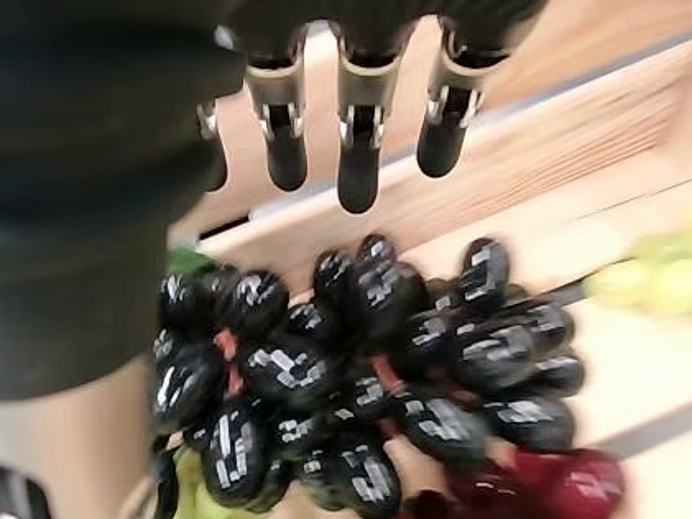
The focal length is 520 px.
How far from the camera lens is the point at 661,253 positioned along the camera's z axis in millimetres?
279

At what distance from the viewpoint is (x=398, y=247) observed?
0.295 m

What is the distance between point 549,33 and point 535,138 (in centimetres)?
5.2

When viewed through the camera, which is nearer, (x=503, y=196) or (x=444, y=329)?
(x=444, y=329)

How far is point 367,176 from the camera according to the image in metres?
0.174

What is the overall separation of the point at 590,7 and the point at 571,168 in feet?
0.294

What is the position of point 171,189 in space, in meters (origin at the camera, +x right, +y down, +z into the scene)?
(-0.021, -0.008, 0.060)

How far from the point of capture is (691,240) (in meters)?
0.275

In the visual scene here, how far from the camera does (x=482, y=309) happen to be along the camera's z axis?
23.3 cm

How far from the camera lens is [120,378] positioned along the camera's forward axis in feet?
0.222

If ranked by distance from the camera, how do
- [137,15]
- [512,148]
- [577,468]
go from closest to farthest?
[137,15] → [577,468] → [512,148]

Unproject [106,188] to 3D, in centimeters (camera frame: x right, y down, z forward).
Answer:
(-2.6, -0.8, 5.4)

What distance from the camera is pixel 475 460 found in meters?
0.194

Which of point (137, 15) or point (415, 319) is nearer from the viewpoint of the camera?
point (137, 15)

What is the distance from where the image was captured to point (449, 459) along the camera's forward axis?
194mm

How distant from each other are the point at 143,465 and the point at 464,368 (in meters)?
0.147

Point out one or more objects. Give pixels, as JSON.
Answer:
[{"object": "black grapes", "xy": [347, 373]}]

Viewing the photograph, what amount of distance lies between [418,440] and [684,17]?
0.231 m
